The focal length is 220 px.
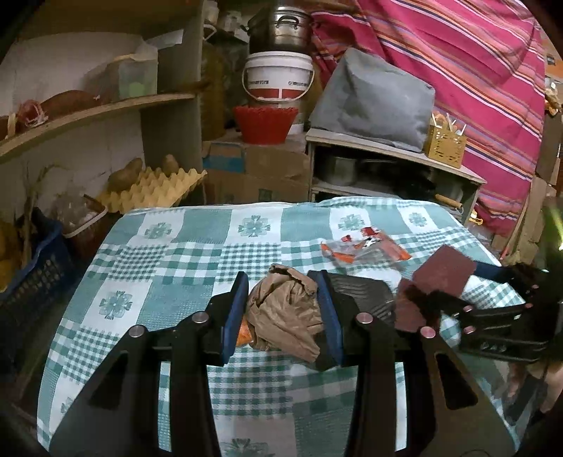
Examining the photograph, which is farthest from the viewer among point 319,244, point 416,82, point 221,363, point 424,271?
point 416,82

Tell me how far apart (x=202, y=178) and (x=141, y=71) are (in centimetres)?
39.9

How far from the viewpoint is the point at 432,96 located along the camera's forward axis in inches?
22.65

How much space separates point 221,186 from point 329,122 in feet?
1.716

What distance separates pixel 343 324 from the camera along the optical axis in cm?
7.3

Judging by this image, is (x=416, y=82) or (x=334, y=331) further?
(x=416, y=82)

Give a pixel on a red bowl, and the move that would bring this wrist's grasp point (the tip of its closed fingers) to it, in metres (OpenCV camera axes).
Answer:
(266, 123), offset (-0.049, -0.363, 0.527)

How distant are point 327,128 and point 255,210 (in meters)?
0.675

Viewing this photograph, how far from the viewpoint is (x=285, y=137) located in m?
0.752

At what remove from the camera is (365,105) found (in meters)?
0.694

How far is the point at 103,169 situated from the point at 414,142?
3.627ft

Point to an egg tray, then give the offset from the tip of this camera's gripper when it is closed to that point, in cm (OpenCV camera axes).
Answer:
[151, 186], offset (-38.7, -14.6, 43.1)

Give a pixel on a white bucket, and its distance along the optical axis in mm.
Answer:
(278, 77), 730 mm

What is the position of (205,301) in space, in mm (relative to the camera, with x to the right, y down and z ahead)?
(-81, 83, 214)

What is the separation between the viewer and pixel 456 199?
0.712m

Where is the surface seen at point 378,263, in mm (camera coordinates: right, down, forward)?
(135, 54, 278)

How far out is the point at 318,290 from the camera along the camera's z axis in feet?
0.357

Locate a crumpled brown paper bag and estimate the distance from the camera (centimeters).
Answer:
(287, 313), 10.4 centimeters

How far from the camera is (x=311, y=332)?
4.07 inches

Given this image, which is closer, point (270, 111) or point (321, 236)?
point (321, 236)

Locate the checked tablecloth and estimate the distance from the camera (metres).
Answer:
[176, 253], 0.271 metres

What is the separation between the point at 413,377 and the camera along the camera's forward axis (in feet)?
0.163

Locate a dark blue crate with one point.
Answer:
(32, 267)
